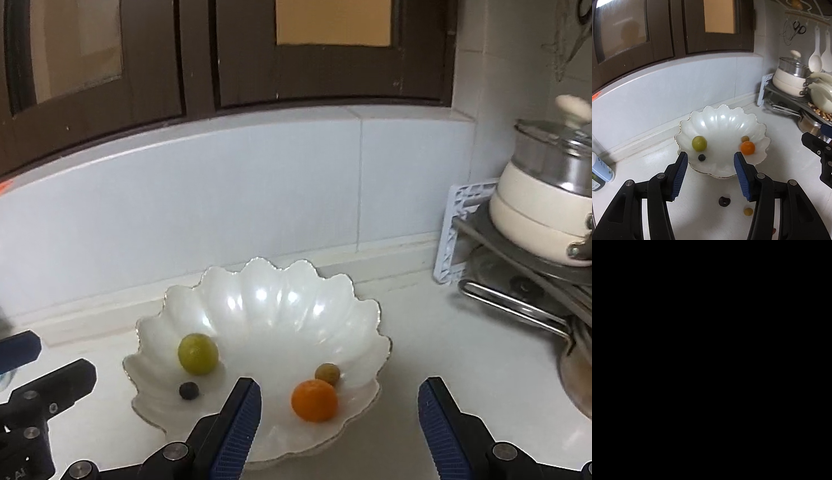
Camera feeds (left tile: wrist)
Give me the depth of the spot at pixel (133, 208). I'd estimate 402 mm.
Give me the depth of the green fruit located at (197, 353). I'd estimate 361 mm.
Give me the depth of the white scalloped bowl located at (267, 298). I'd estimate 452 mm.
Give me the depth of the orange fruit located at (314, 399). I'd estimate 299 mm.
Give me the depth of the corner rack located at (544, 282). I'd estimate 300 mm.
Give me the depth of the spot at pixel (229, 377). I'd estimate 371 mm.
